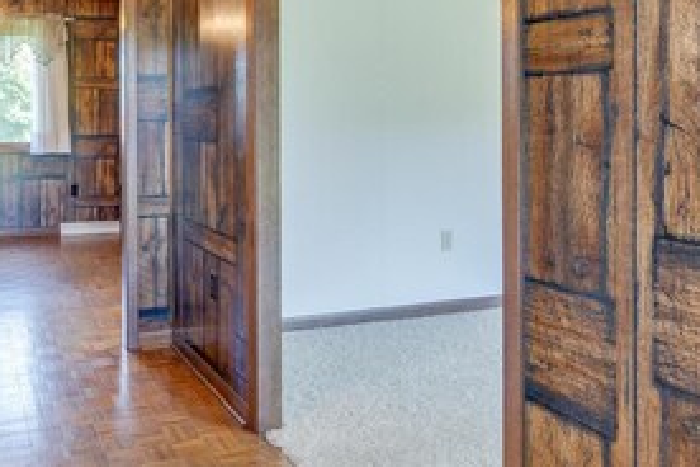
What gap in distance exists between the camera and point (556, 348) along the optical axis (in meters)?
1.47

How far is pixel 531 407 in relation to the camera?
1.55m

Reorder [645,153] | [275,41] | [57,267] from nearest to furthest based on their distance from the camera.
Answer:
[645,153] < [275,41] < [57,267]

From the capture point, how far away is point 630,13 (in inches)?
48.6

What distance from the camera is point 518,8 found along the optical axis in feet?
4.75

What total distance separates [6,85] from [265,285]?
5284mm

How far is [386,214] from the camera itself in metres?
4.36

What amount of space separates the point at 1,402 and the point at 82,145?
4.58 meters

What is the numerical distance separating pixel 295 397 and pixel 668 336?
2099 mm

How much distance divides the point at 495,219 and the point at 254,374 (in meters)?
2.50

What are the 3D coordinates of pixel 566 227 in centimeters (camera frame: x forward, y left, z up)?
(141, -39, 2)

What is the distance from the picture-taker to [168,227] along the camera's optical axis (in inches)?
143

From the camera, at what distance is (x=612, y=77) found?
1.28 m

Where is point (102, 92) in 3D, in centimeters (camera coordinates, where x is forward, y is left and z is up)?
(684, 267, 151)

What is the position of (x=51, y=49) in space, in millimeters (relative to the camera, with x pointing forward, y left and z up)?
(6449, 3107, 1913)

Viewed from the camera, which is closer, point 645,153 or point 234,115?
point 645,153

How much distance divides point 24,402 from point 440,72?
308cm

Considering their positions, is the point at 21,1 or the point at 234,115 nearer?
the point at 234,115

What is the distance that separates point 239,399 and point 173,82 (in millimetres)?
1646

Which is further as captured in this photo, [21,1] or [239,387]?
[21,1]

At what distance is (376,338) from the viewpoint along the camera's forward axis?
13.2ft

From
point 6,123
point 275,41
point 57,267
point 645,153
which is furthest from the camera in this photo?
point 6,123

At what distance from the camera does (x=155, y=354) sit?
11.6 feet
